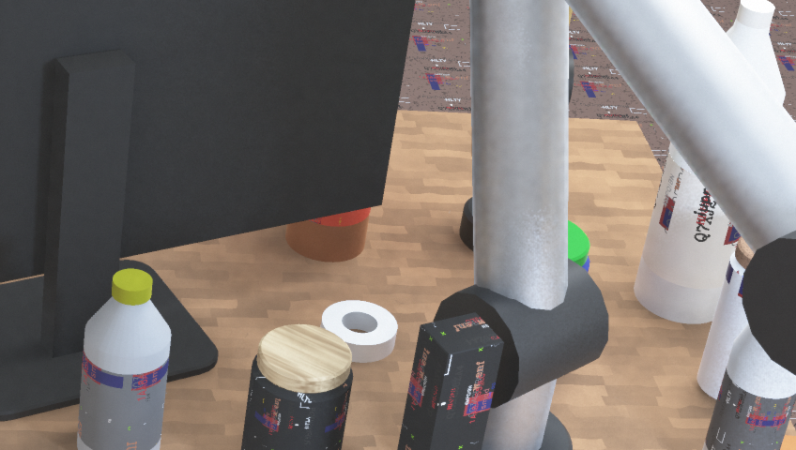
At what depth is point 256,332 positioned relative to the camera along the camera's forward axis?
1.707 meters

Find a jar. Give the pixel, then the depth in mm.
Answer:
[298,391], 1473 mm

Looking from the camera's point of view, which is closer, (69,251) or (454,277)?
(69,251)

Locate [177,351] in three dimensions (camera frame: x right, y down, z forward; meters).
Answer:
(-0.187, 0.107, 1.651)

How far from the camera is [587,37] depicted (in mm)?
4076

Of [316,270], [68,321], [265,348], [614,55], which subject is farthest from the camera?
[316,270]

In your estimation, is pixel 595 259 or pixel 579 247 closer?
pixel 579 247

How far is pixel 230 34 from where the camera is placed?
157.0 centimetres

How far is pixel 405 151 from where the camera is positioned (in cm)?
201.0

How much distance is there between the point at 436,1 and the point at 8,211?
2.639 metres

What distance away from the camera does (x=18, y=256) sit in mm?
1576

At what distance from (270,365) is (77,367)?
21.7 cm

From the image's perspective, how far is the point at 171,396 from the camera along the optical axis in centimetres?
161.4

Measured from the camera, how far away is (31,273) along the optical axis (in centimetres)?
159.3

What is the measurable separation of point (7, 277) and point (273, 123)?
257 millimetres

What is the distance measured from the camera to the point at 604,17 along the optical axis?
4.291ft

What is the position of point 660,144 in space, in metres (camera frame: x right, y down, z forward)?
(0.503, -0.154, 3.725)

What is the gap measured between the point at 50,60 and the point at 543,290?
1.365 ft
